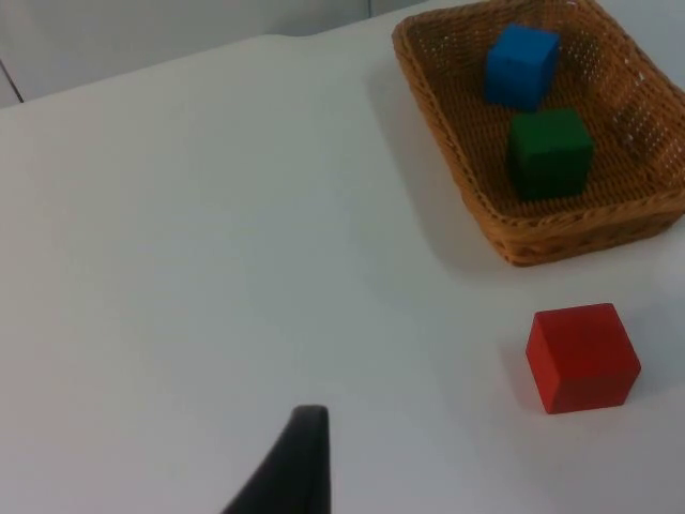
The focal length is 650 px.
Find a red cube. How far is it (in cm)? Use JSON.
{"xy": [581, 357], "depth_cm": 39.6}
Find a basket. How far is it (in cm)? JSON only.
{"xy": [577, 239], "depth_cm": 47.8}
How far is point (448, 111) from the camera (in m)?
0.61
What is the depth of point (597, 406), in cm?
42.1
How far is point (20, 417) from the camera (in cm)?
45.0
